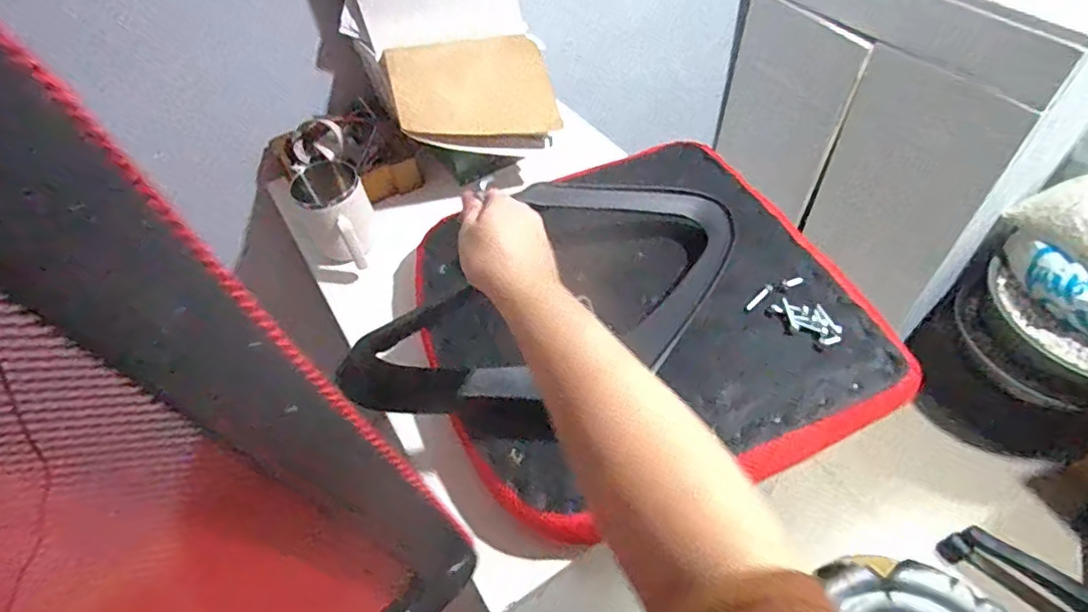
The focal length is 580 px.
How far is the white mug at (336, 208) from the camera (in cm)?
76.4
